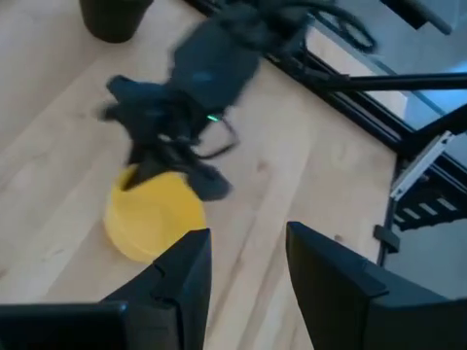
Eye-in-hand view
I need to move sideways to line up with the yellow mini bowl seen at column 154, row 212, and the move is 8.9 centimetres left.
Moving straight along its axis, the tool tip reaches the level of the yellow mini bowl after 25.8 centimetres.
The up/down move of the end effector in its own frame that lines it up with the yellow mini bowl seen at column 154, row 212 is 11.8 centimetres down.
